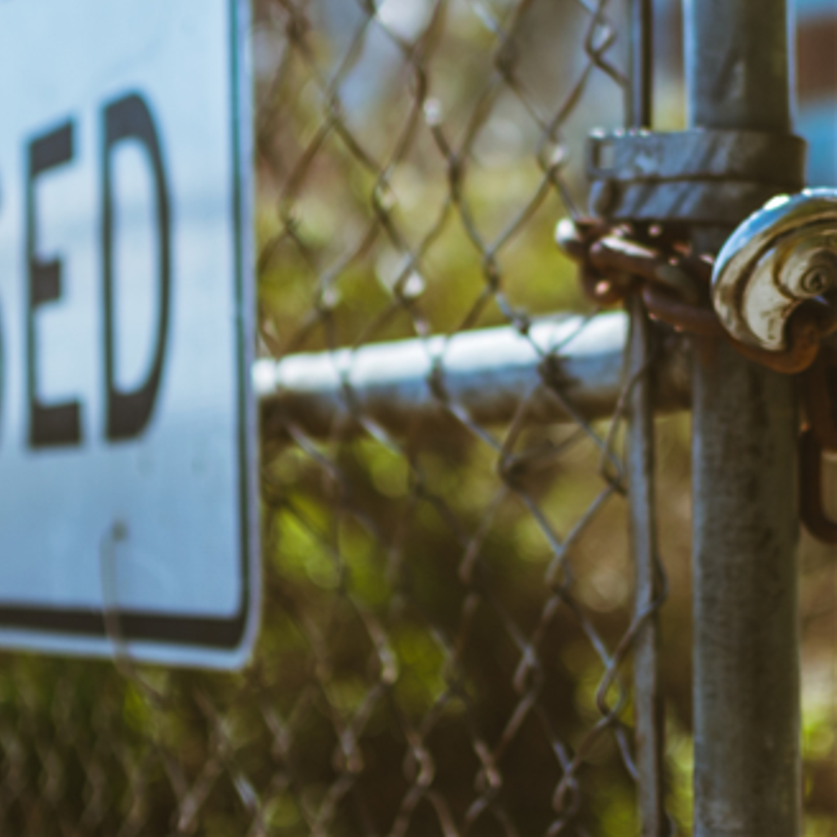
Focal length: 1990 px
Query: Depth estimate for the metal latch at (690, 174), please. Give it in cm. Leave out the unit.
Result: 82
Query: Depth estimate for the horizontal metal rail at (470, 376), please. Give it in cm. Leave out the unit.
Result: 93
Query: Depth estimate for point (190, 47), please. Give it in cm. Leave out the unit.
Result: 101
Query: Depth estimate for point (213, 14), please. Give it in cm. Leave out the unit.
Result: 99
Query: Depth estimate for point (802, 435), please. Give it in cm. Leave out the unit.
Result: 83
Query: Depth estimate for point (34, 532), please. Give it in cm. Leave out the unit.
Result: 111
